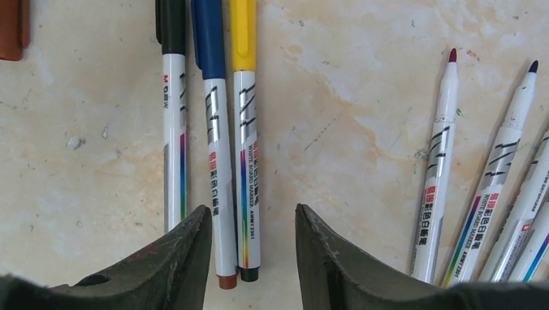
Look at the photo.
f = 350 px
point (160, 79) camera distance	16.6 centimetres
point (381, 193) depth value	18.0 centimetres
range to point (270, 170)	17.4 centimetres
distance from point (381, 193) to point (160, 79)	12.3 centimetres
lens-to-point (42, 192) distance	16.4 centimetres
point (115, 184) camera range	16.7 centimetres
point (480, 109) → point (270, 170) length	11.2 centimetres
